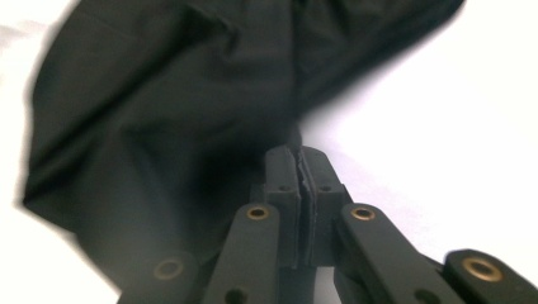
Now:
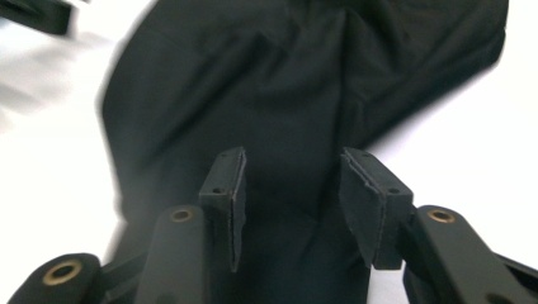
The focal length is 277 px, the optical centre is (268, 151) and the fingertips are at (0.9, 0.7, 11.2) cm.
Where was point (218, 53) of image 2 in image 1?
[156, 33]
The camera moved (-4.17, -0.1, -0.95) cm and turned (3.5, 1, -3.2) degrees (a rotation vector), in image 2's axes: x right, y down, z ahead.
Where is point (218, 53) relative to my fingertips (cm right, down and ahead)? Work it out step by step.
Match in image 1: (156, 33)
Lens distortion: small
Corrected for the turn = (156, 33) rotated by (-3.5, -1, 3.2) degrees = (159, 46)
Shift in x = 159 - 218 = -59 px
Pixels from centre = 159 - 268 = -109 px
Depth = (focal length · move right - pixels from centre · move ahead) / shift = (277 · (-4.17) - (-109) · (-0.95)) / (-59) = (-1155.09 - 103.55) / (-59) = -1258.64 / (-59) = 21.3 cm
Right of the camera = (x - centre x) · depth / focal length = (218 - 268) · 21.3 / 277 = -3.8 cm
Down from the camera = (y - centre y) · depth / focal length = (53 - 151) · 21.3 / 277 = -7.5 cm
From the fingertips = (right, down, depth) - fingertips = (-3.8, -7.5, 21.3) - (0.9, 0.7, 11.2) = (-4.7, -8.2, 10.1) cm
If I closed now, would that point be between the fingertips? no
